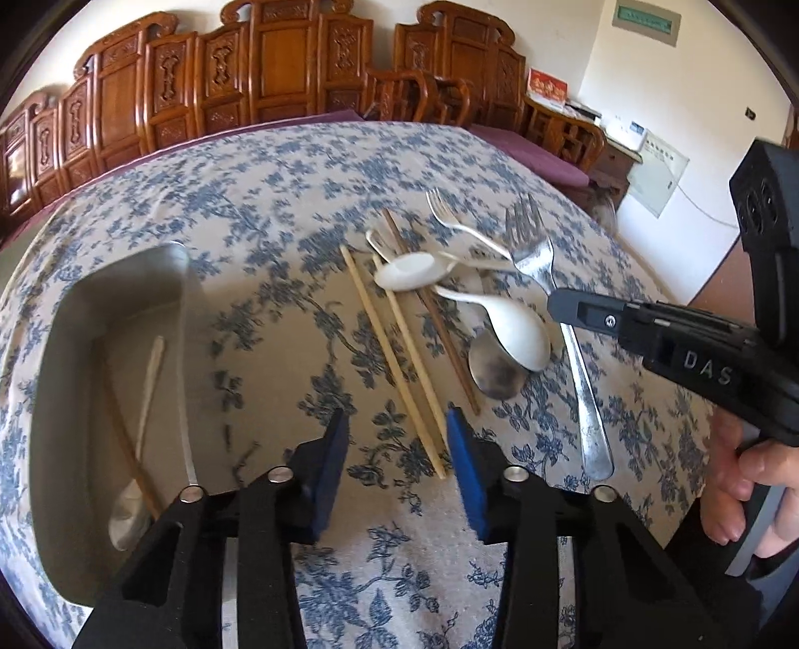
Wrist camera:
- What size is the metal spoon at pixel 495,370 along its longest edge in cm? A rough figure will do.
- Approximately 5 cm
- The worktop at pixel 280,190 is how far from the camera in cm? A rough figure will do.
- Approximately 31 cm
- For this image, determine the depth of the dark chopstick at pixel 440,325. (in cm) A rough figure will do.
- Approximately 21 cm
